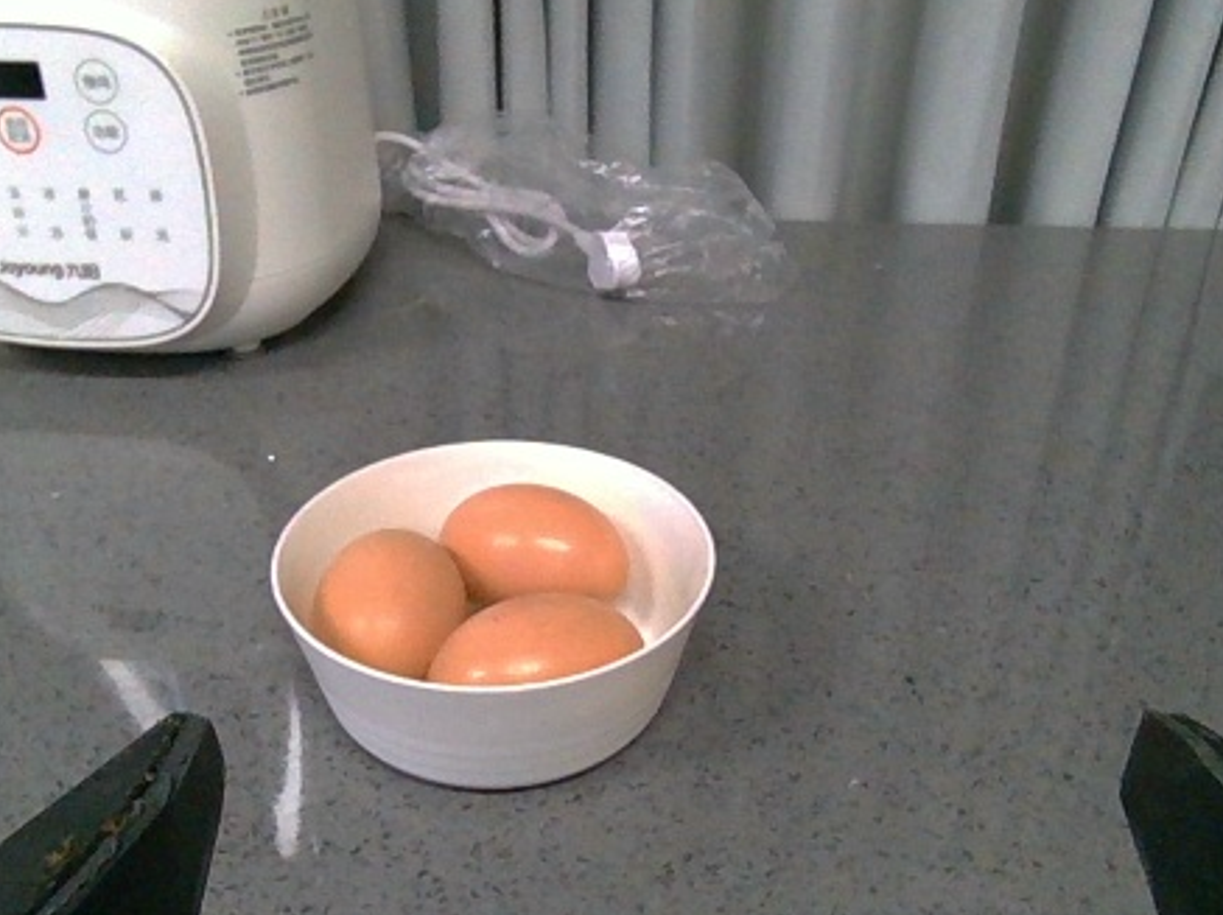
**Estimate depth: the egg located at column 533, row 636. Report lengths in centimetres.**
27.4 centimeters

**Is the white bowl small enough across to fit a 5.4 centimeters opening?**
nope

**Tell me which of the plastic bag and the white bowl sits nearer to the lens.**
the white bowl

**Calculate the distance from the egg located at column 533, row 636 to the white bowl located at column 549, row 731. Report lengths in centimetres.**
2.3 centimeters

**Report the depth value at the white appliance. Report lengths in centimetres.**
43.3 centimeters

